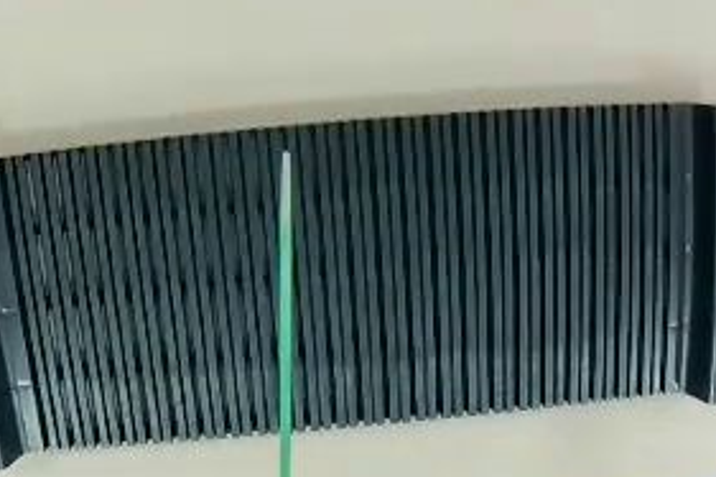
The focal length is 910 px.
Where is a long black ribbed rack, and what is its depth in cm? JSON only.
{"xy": [523, 284], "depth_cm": 51.1}
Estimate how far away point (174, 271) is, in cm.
51.0
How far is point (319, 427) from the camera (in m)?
0.539
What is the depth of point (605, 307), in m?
0.516
